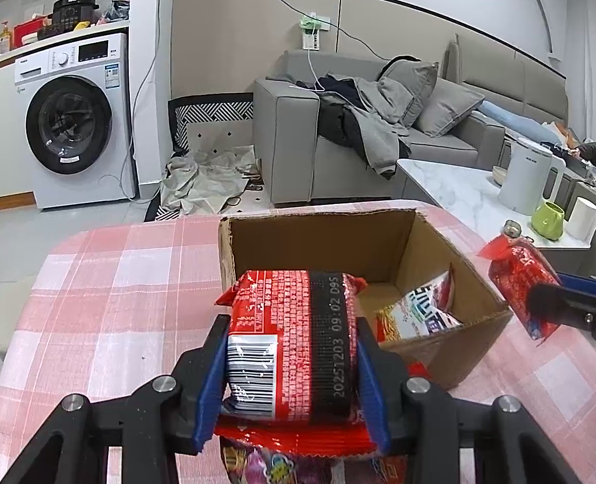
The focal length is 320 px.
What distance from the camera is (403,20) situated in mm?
2290

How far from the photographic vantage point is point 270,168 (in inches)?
67.60

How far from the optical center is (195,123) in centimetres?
237.9

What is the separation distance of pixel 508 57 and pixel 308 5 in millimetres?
2273

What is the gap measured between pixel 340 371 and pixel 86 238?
1.874 ft

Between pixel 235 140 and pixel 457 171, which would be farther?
pixel 235 140

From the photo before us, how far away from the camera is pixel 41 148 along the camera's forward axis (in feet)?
4.642

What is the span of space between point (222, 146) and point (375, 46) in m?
1.654

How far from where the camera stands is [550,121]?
287.8 cm

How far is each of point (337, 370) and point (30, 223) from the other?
233.7cm

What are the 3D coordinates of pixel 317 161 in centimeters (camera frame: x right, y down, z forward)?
(10.5, -44.0, 169.9)

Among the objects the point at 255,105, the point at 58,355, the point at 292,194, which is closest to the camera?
the point at 58,355

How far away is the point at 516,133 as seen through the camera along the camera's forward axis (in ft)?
6.844

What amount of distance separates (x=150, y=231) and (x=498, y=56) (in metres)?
3.688

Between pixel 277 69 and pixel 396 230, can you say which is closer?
pixel 396 230

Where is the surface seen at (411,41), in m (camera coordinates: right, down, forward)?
(1.079, -1.889, 2.414)

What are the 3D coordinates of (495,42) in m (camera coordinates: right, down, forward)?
(2.186, -2.189, 2.442)

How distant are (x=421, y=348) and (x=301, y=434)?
0.161 metres

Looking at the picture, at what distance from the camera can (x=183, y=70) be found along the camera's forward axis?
2.216 meters

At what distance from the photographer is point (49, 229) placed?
1.539 meters

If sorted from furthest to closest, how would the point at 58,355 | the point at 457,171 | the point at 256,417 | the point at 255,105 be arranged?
the point at 255,105 > the point at 457,171 > the point at 58,355 > the point at 256,417

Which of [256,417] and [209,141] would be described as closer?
[256,417]

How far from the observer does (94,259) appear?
447 millimetres
